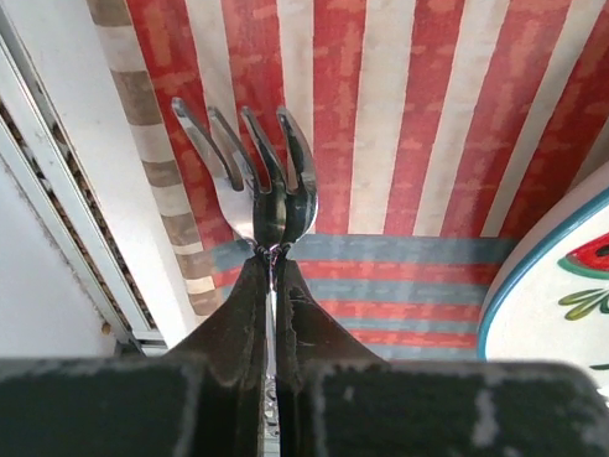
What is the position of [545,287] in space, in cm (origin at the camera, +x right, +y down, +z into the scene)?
(7.2, 1.8, 14.7)

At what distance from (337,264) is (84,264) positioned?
0.543 ft

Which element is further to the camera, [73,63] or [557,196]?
[557,196]

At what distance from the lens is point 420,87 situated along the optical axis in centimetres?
10.7

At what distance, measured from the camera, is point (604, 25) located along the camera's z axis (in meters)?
0.094

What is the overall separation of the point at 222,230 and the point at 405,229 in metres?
0.054

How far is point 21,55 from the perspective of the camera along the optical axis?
0.129 meters

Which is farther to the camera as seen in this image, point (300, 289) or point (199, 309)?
point (199, 309)

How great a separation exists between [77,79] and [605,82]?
0.388 ft

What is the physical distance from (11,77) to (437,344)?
7.02 inches

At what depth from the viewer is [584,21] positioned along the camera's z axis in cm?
9.4

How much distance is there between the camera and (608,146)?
0.387 feet

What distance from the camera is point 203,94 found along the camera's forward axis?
0.101 m

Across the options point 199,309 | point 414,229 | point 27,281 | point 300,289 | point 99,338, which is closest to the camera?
point 300,289

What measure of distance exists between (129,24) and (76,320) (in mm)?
236

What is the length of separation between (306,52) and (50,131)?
9.8cm

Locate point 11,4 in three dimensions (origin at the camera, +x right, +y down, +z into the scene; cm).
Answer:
(-6.1, -4.7, 9.5)

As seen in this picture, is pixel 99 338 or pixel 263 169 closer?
pixel 263 169

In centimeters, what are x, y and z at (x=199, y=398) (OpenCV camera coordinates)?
(-0.8, 1.3, 3.7)

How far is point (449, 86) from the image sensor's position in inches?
4.18

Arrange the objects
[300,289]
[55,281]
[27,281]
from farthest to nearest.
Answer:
1. [55,281]
2. [27,281]
3. [300,289]

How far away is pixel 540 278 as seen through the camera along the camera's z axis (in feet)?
0.466

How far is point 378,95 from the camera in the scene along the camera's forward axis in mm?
109
